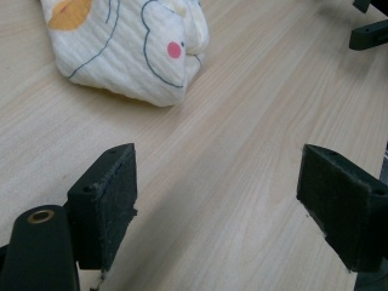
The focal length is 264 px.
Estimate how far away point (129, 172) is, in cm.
9.2
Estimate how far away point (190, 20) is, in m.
0.161
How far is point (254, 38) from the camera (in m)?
0.241
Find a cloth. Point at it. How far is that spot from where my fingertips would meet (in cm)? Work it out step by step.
Where the fingertips would meet: at (217, 162), depth ≈ 11.4 cm
Cloth: at (131, 46), depth ≈ 14.0 cm
Ahead = object depth - fingertip depth = 14.0 - 11.4 = 2.6 cm
Right of the fingertips ≈ -4.4 cm
Down from the fingertips ≈ -6.0 cm
Total distance = sqrt(ahead^2 + right^2 + down^2) = sqrt(2.6^2 + (-4.4)^2 + (-6.0)^2) = 7.9 cm
